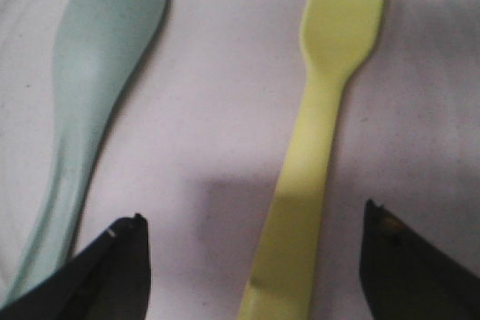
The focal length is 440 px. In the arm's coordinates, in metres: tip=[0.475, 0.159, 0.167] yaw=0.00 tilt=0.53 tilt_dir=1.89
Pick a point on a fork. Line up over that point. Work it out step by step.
Fork: pixel (319, 127)
Where the gripper would land: (270, 236)
Offset right in the picture ≈ 0.018 m
Offset up in the picture ≈ 0.035 m
Picture right, in the arm's axes = (cos(yaw), sin(yaw)) = (cos(0.00), sin(0.00)) = (1.000, 0.000)
Picture up, in the arm's axes = (-sin(yaw), cos(yaw)) = (0.000, 1.000)
Move = offset right * picture right + offset up * picture up = 0.018 * (1.000, 0.000) + 0.035 * (0.000, 1.000) = (0.018, 0.035) m
Goal = tip + move = (0.475, 0.159) + (0.018, 0.035) = (0.493, 0.194) m
Distance to move = sqrt(0.018^2 + 0.035^2) = 0.039 m
Lined up before moving (within 0.02 m)? 0.039 >= 0.02, so no
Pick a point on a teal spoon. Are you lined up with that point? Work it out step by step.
Teal spoon: pixel (93, 98)
Where the gripper would land: (270, 236)
Offset right in the picture ≈ -0.057 m
Offset up in the picture ≈ 0.046 m
Picture right, in the arm's axes = (cos(yaw), sin(yaw)) = (cos(0.00), sin(0.00)) = (1.000, 0.000)
Picture up, in the arm's axes = (-sin(yaw), cos(yaw)) = (0.000, 1.000)
Move = offset right * picture right + offset up * picture up = -0.057 * (1.000, 0.000) + 0.046 * (0.000, 1.000) = (-0.057, 0.046) m
Goal = tip + move = (0.475, 0.159) + (-0.057, 0.046) = (0.418, 0.205) m
Distance to move = sqrt((-0.057)^2 + 0.046^2) = 0.073 m
Lined up (within 0.02 m)? 0.073 >= 0.02, so no
